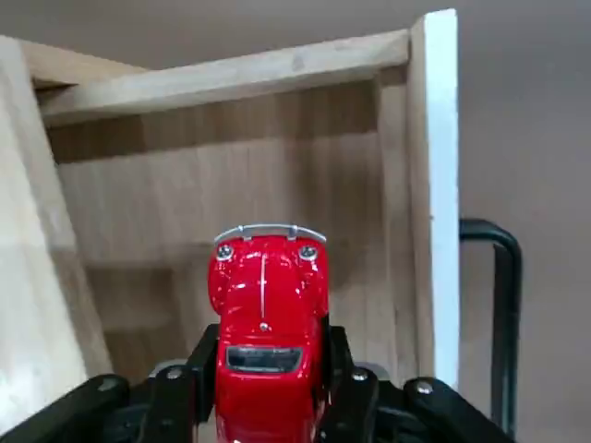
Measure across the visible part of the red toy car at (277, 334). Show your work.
Physical span ≈ 3.6 cm
Endpoints: (219, 334), (322, 334)
Span in pixels = 322 - 219 = 103 px
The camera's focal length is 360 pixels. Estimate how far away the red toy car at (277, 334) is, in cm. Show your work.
Depth = focal length × physical span / span in pixels = 360 × 3.6 / 103 = 12.6 cm
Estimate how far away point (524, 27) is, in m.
0.250
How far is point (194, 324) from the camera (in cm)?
21.0
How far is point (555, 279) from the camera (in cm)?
29.4
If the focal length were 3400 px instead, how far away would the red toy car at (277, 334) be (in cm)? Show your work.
Depth = focal length × physical span / span in pixels = 3400 × 3.6 / 103 = 118.8 cm
